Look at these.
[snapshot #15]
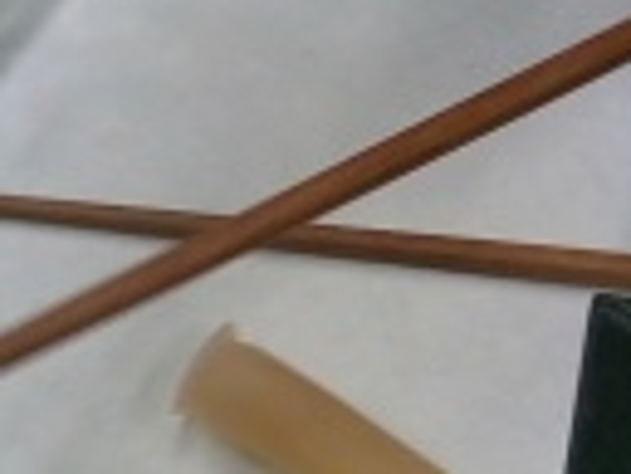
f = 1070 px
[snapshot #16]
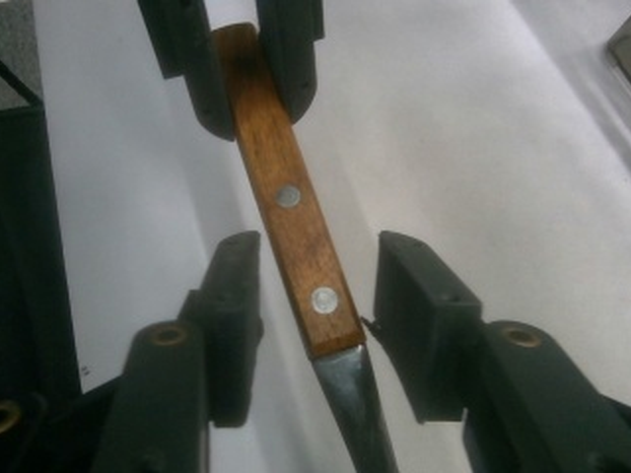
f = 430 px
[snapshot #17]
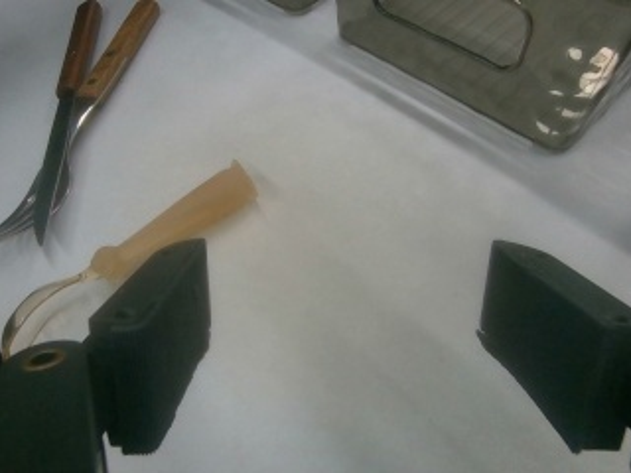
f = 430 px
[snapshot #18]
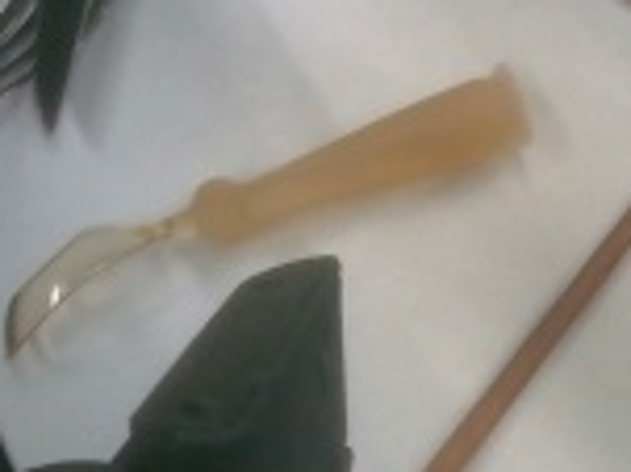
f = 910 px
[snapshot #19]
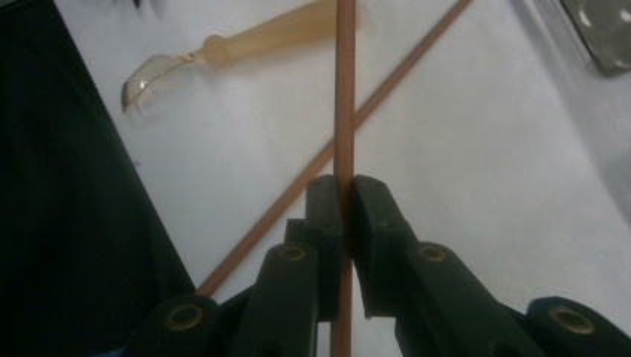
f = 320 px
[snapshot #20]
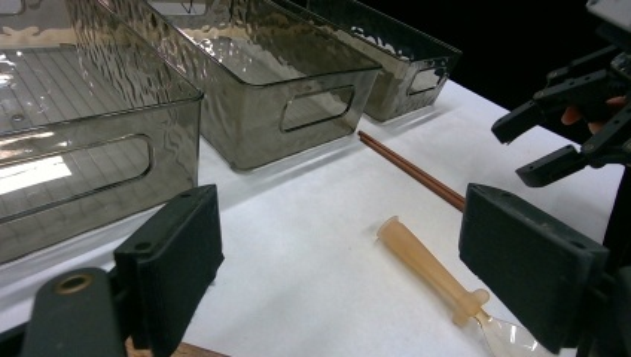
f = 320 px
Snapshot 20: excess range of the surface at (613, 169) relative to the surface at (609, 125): 23.0 cm
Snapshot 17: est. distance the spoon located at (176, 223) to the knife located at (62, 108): 12.4 cm
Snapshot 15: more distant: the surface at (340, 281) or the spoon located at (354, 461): the surface at (340, 281)
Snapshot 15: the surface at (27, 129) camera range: 24.9 cm
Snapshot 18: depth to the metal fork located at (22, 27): 25.1 cm
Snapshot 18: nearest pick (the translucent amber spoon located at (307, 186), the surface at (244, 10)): the translucent amber spoon located at (307, 186)
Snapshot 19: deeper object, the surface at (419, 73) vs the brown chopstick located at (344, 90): the surface at (419, 73)
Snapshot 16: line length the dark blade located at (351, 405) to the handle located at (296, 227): 4.0 cm
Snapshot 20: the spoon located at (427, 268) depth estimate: 21.6 cm
